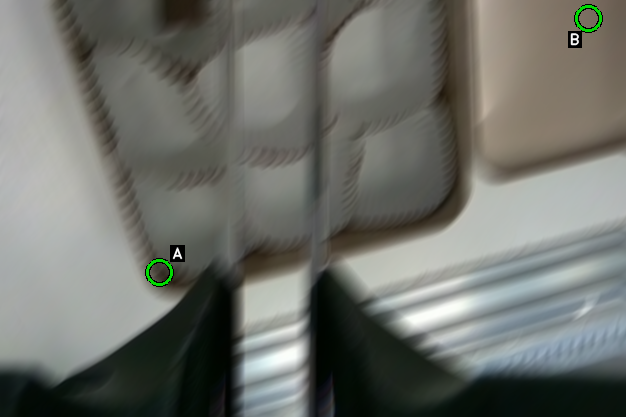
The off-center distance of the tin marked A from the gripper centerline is 2.6 in left.
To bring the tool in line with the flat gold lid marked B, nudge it right.
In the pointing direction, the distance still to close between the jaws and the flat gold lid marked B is 8.7 in.
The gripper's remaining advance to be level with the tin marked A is 3.2 in.
